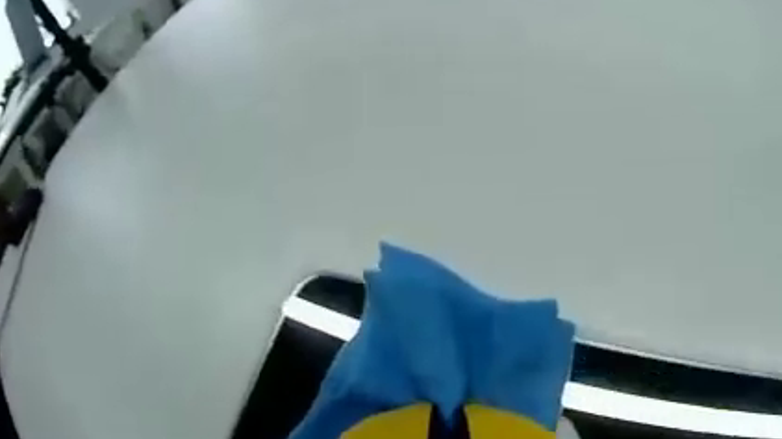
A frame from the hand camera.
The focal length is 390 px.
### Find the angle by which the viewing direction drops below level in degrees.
52 deg

